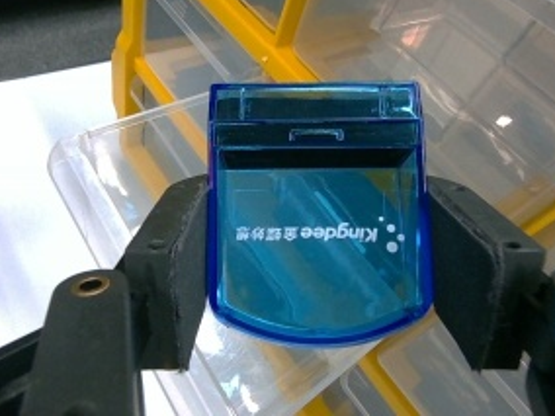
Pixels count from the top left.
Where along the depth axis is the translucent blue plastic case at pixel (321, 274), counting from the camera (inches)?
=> 3.3
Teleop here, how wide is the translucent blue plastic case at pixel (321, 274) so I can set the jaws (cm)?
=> 4.4
